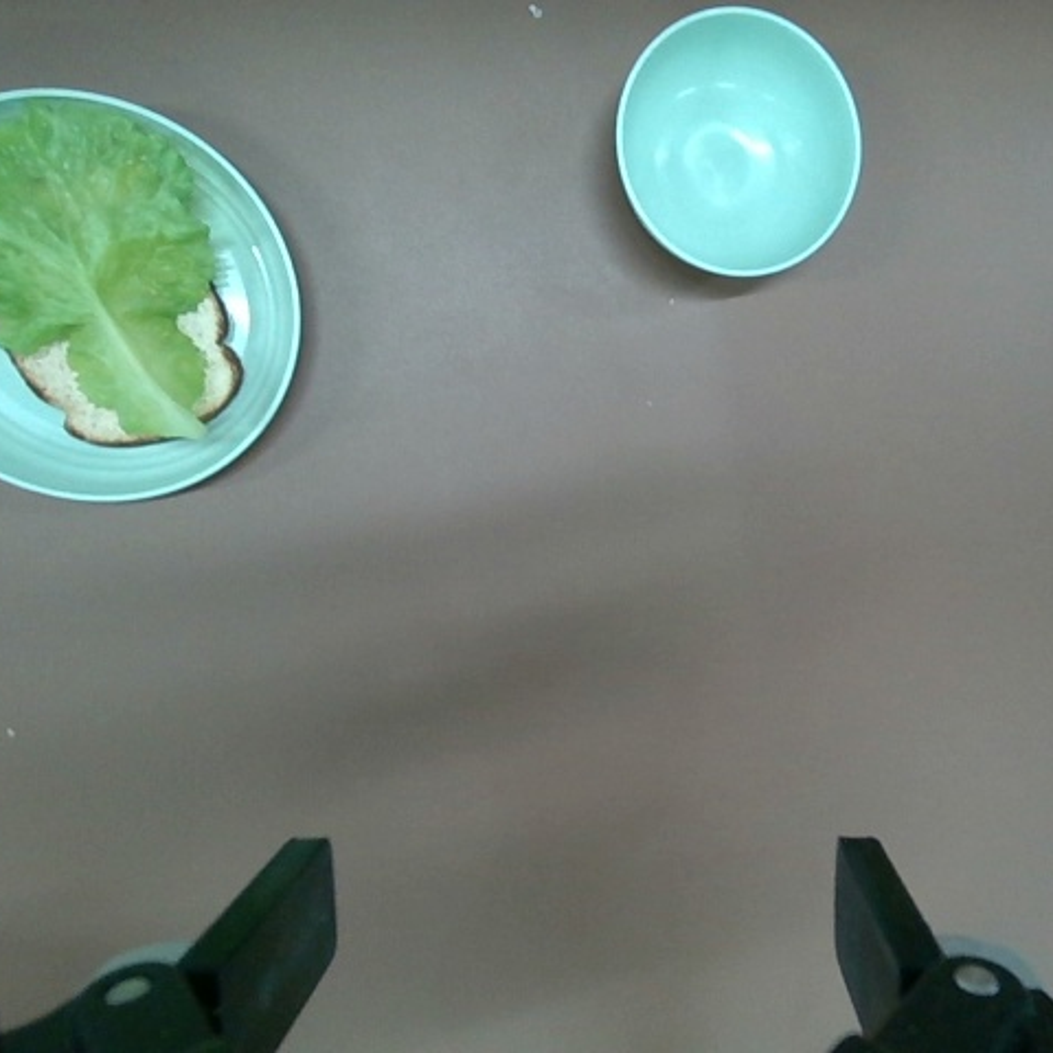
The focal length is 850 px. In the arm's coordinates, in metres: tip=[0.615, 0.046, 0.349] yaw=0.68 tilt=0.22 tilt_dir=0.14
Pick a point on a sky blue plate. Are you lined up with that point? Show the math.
Sky blue plate: at (738, 141)
Going straight down, the gripper lands at: (509, 525)
Error right in the image ≈ 0.142 m
Error up in the image ≈ 0.218 m
Image right, in the arm's axes = (cos(yaw), sin(yaw)) = (cos(0.68), sin(0.68)) = (0.778, 0.629)
Image up, in the arm's axes = (-sin(yaw), cos(yaw)) = (-0.629, 0.778)
Move = error right · image right + error up · image up = 0.142 · (0.778, 0.629) + 0.218 · (-0.629, 0.778) = (-0.027, 0.259) m
Target = tip + move = (0.615, 0.046) + (-0.027, 0.259) = (0.588, 0.305) m
Distance to move = √((-0.027)² + 0.259²) = 0.260 m
Lined up (within 0.02 m)? 0.260 ≥ 0.02, so no
